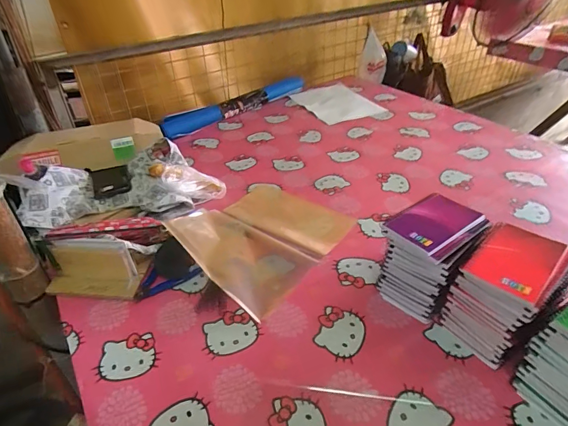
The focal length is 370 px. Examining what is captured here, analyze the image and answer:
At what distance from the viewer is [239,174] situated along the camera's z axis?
958 millimetres

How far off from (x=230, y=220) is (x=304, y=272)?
0.651 feet

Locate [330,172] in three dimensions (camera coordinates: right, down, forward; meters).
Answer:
(0.113, -0.101, 0.933)

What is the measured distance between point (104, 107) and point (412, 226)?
1.012 m

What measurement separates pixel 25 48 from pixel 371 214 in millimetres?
944

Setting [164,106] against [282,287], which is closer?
[282,287]

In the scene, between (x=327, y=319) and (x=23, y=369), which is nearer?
(x=327, y=319)

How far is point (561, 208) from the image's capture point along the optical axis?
0.805 metres

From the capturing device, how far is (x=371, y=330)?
573mm

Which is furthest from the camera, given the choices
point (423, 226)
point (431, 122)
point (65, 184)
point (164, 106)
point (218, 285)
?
point (164, 106)

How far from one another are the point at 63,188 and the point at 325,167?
1.983ft

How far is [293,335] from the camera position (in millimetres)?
567

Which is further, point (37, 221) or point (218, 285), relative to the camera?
point (37, 221)

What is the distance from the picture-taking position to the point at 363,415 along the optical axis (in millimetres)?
473

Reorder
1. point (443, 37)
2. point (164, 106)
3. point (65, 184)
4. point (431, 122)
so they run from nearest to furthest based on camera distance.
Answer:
point (65, 184), point (431, 122), point (164, 106), point (443, 37)

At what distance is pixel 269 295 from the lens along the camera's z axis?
626 millimetres

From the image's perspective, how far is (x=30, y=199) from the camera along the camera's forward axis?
28.67 inches

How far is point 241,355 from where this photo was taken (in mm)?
540

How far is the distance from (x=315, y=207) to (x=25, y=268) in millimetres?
556

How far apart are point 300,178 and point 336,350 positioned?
1.552 ft

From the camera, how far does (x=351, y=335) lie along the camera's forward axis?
564mm

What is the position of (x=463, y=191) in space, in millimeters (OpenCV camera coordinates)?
(402, -49, 864)

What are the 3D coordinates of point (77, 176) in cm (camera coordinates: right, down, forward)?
(-47.0, -8.3, 82.6)
